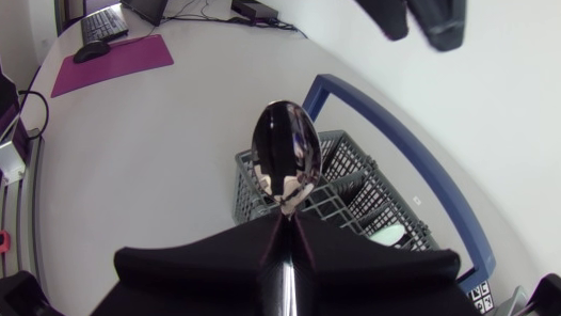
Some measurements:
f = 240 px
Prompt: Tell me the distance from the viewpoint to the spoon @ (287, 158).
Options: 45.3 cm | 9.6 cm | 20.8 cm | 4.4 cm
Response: 9.6 cm

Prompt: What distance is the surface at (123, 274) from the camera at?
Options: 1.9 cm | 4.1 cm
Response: 4.1 cm

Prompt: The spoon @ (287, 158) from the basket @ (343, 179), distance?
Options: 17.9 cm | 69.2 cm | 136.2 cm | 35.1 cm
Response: 17.9 cm

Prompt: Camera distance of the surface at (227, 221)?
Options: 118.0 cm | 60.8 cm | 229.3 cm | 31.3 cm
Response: 31.3 cm

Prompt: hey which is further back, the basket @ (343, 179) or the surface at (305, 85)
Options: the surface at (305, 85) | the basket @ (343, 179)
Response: the surface at (305, 85)

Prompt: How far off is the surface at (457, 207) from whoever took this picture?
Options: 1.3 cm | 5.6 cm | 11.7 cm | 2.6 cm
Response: 11.7 cm

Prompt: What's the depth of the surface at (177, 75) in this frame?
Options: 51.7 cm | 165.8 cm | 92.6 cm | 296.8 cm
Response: 51.7 cm

